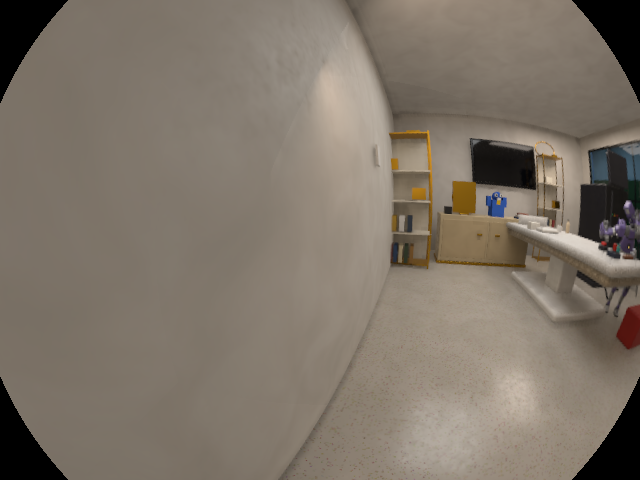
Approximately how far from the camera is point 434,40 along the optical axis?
51.78 inches

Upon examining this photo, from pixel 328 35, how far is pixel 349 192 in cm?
87.1

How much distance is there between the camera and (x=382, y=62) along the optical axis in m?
1.986

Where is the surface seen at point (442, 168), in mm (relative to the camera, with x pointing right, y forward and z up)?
(2554, 3682, 1490)

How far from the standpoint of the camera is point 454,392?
86.7 centimetres

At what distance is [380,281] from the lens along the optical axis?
7.591 feet

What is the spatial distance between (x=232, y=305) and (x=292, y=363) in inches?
14.15

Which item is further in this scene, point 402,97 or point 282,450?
point 402,97

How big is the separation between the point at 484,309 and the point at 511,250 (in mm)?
1930

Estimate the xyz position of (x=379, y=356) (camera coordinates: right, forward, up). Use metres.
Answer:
(0.441, 1.346, -0.863)

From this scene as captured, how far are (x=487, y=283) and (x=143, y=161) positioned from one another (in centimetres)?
337.0

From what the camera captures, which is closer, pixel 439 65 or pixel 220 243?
pixel 220 243

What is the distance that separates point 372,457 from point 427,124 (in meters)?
5.038

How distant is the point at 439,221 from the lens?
3.222 metres

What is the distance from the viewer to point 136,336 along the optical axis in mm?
194

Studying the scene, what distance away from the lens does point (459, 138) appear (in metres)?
3.360

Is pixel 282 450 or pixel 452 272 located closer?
pixel 282 450

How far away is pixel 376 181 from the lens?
175.9 cm

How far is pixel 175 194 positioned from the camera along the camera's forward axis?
10.21 inches

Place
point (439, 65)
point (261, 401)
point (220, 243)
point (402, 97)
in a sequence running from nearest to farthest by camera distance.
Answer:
point (220, 243)
point (261, 401)
point (439, 65)
point (402, 97)

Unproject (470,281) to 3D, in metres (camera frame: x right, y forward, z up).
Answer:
(2.124, 2.390, -0.586)

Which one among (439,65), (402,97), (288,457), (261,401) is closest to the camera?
(261,401)

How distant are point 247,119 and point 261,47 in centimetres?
23.3
